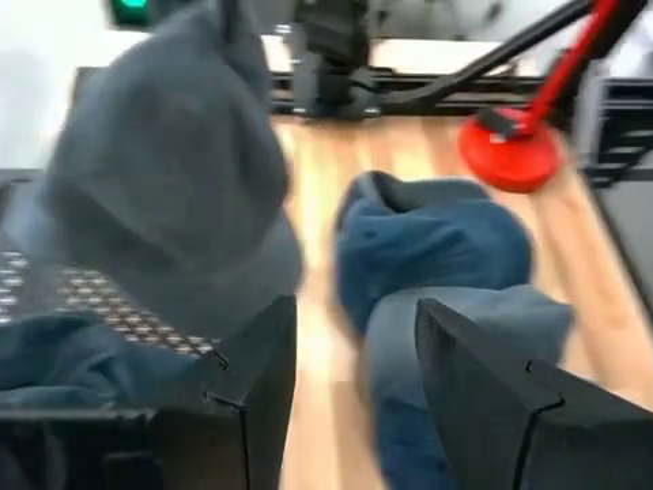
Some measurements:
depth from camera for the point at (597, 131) 0.743 m
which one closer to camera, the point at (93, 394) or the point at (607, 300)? the point at (93, 394)
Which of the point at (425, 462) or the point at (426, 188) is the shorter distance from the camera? the point at (425, 462)
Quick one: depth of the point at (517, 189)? 0.629 m
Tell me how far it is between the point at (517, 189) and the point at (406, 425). 0.378 m
